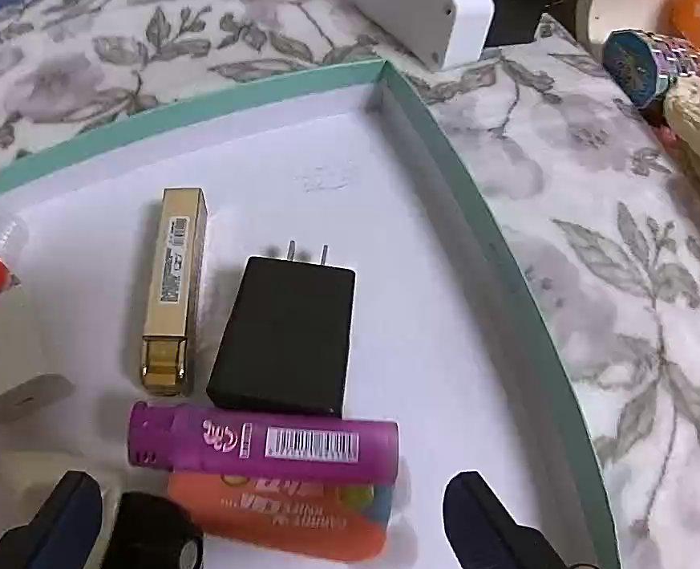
[INFO] camera-to-teal tray @ (x=512, y=307) distance: 17.3 cm
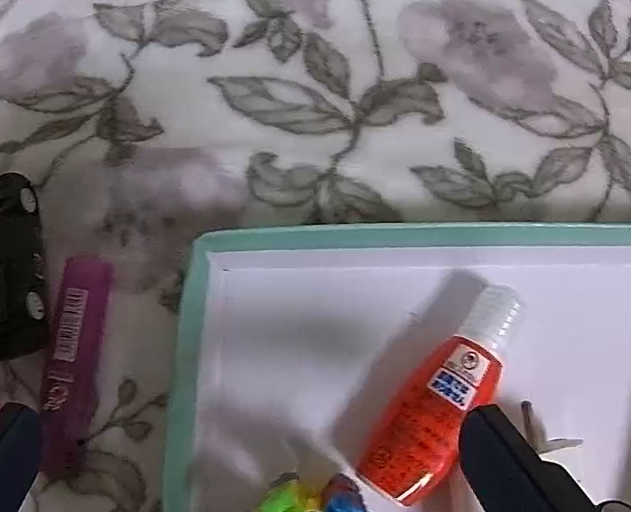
[INFO] camera-to-purple stick @ (x=77, y=358) distance: 15.7 cm
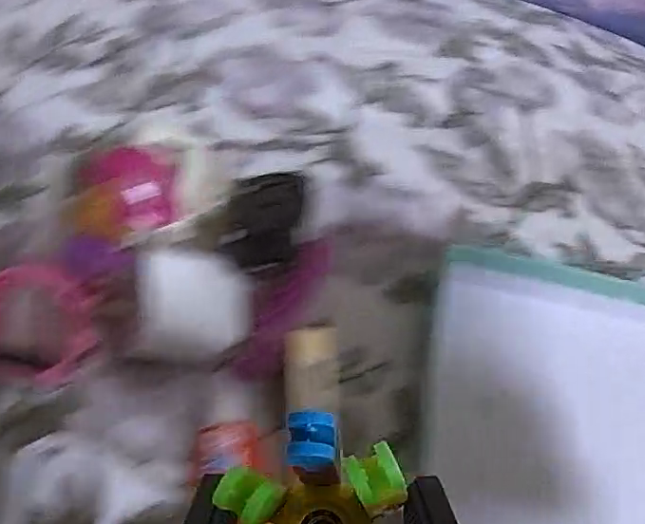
[INFO] camera-to-spot at pixel (x=61, y=28) distance: 33.5 cm
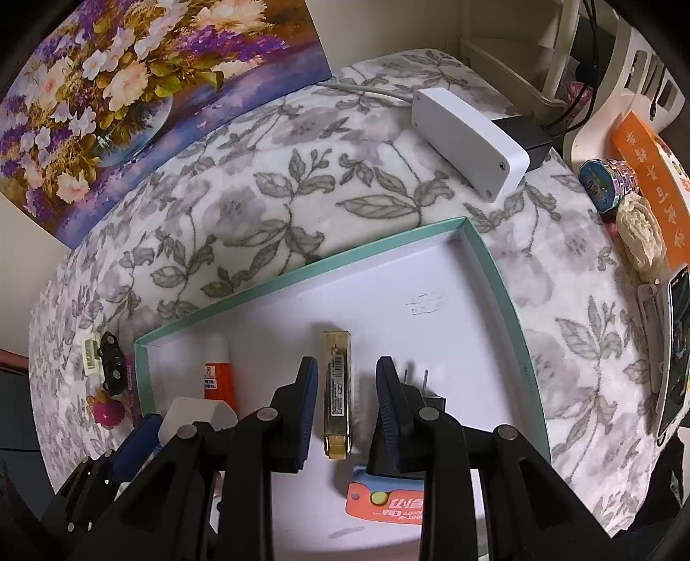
[INFO] camera-to-spot at pixel (x=261, y=387) distance: 17.9 cm
